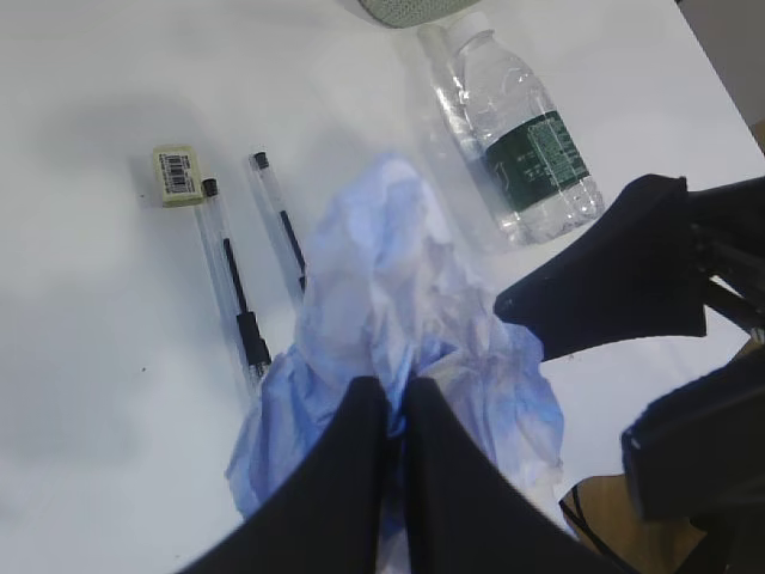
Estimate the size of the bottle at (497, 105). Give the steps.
True span ≈ 19.0 cm
Edges: (456, 23), (562, 233)
Span in pixels = √((562 − 456)² + (233 − 23)²) = 235 px
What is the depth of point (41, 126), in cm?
31.8
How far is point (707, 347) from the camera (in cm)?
51.9
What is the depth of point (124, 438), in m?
0.30
